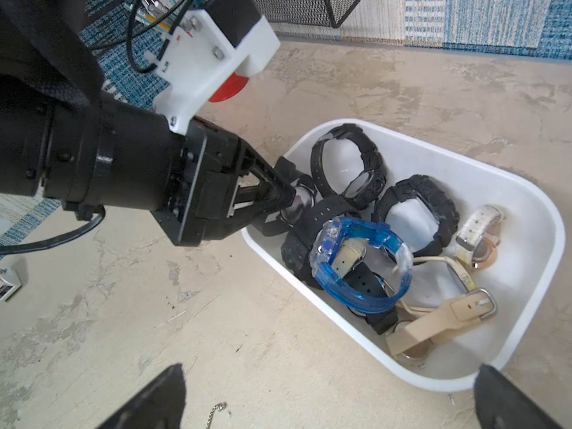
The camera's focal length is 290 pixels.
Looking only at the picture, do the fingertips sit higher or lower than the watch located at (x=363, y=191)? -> lower
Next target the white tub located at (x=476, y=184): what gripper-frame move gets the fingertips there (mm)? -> right by 124 mm, up by 0 mm, forward by 177 mm
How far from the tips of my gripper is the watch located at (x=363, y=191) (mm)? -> 219 mm
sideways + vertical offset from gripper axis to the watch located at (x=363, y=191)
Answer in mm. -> right by 31 mm, down by 21 mm
